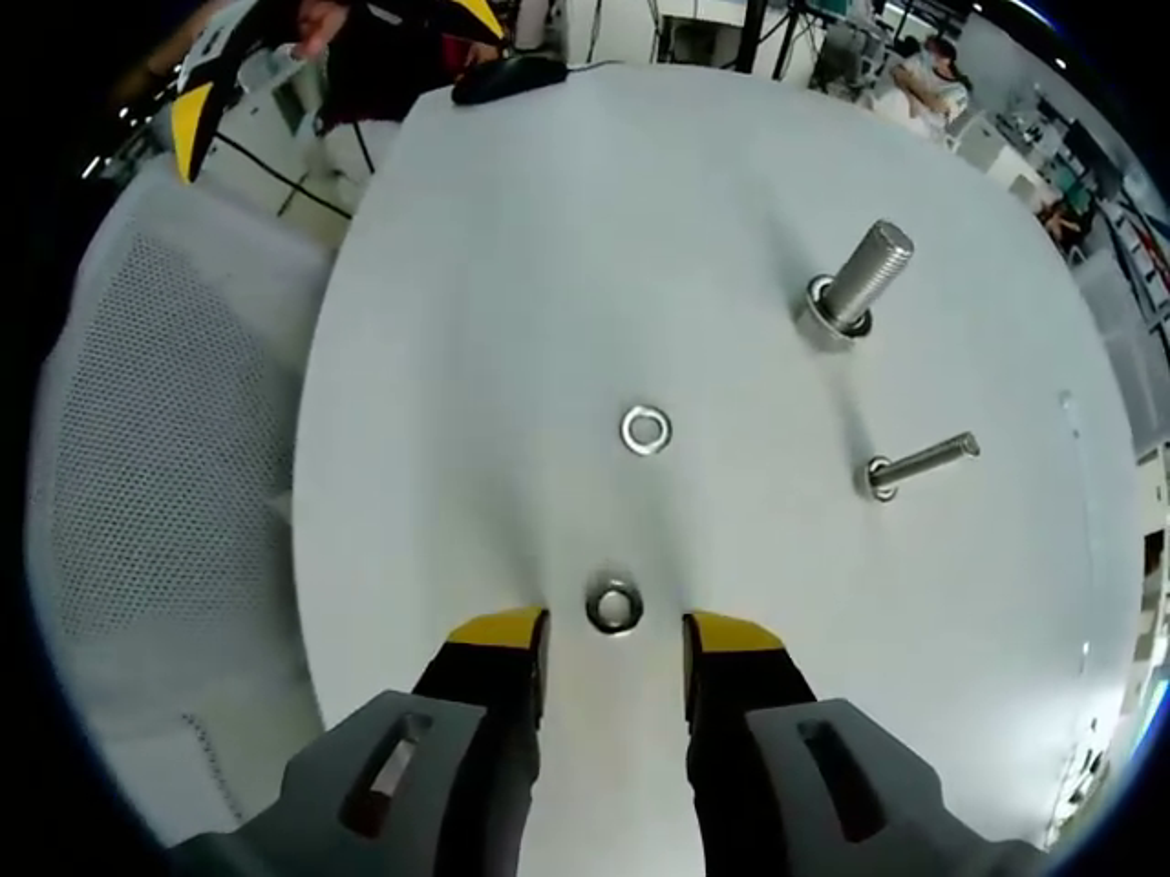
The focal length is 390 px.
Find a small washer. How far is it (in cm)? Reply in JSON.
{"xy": [640, 412], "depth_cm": 14.1}
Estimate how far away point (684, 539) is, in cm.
12.8
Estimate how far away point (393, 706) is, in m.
0.05
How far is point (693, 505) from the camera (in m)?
0.13
